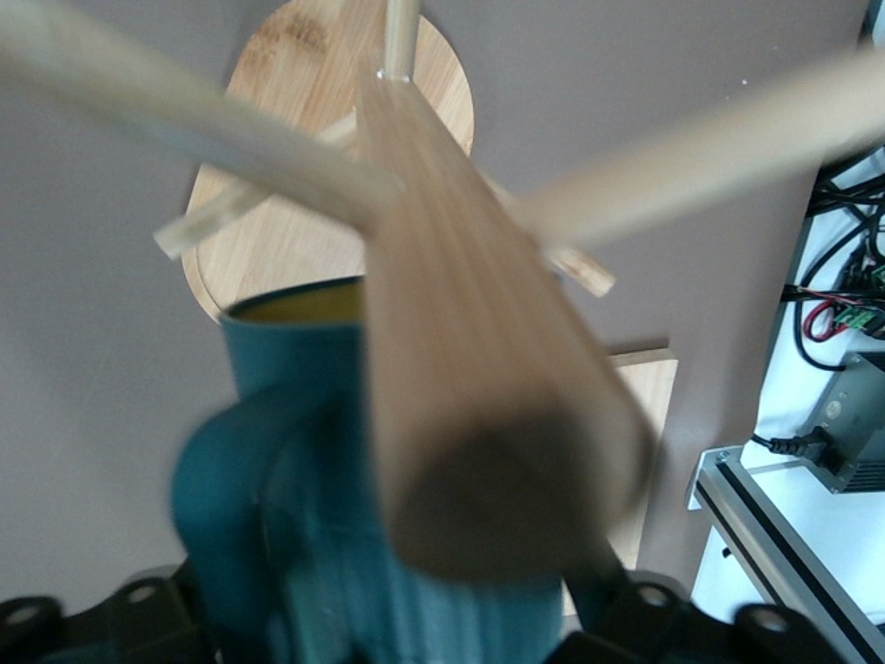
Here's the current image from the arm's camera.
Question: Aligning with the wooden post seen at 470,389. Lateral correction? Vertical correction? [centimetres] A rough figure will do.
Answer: Right 1 cm / up 7 cm

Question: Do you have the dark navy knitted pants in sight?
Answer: No

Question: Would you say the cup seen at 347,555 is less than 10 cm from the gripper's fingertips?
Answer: Yes

